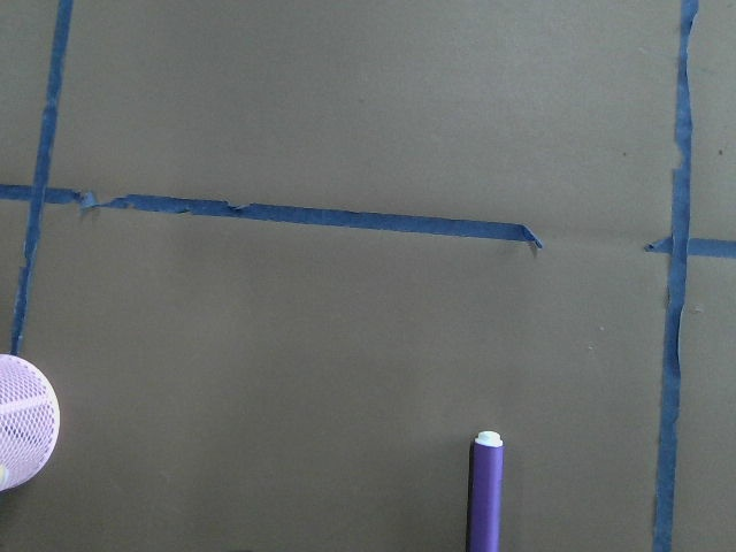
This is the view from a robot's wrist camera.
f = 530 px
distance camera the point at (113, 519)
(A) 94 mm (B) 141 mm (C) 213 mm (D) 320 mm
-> D
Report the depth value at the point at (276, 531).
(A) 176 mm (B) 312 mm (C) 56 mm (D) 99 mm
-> B
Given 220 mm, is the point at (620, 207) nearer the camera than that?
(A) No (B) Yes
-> A
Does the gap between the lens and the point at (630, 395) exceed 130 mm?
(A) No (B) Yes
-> B
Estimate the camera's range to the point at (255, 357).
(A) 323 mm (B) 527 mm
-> A
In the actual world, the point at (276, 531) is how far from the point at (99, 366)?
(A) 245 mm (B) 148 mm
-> B
